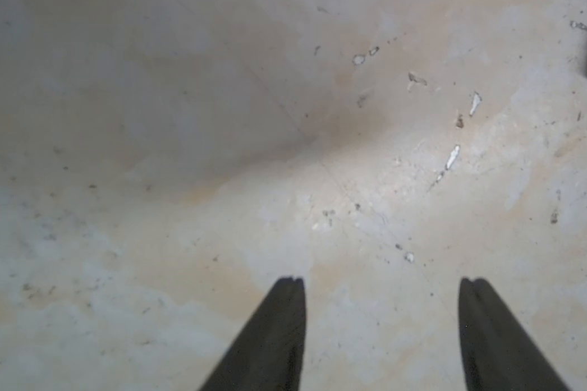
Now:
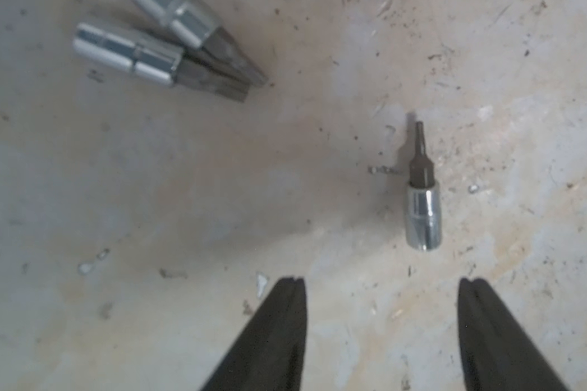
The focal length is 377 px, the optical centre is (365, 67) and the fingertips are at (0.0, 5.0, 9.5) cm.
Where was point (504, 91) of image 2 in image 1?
out of view
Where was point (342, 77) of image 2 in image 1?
out of view
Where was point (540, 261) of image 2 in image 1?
out of view
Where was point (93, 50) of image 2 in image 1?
out of view
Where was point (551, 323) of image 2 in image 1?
out of view
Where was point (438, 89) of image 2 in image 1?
out of view
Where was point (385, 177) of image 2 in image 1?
[580, 32]
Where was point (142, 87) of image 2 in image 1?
out of view
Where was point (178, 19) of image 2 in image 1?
out of view
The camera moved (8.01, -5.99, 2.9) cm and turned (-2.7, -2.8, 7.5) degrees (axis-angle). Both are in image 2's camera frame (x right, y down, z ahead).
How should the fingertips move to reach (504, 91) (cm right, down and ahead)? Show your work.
Match in image 1: out of view, so can't triangulate
Estimated depth ≈ 10.9 cm
Right of the camera = (x - centre x) × depth / focal length = (504 - 365) × 10.9 / 377 = 4.0 cm
Down from the camera = (y - centre y) × depth / focal length = (91 - 67) × 10.9 / 377 = 0.7 cm
From the fingertips = (right, down, depth) - fingertips = (4.0, 0.7, 10.9) - (0.0, 5.0, 9.5) = (4.0, -4.3, 1.4) cm
Between the fingers? no
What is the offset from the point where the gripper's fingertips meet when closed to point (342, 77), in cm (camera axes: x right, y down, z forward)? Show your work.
Match in image 1: out of view, so can't triangulate
Estimated depth ≈ 10.1 cm
Right of the camera = (x - centre x) × depth / focal length = (342 - 365) × 10.1 / 377 = -0.6 cm
Down from the camera = (y - centre y) × depth / focal length = (77 - 67) × 10.1 / 377 = 0.3 cm
From the fingertips = (right, down, depth) - fingertips = (-0.6, 0.3, 10.1) - (0.0, 5.0, 9.5) = (-0.6, -4.7, 0.6) cm
Between the fingers? no
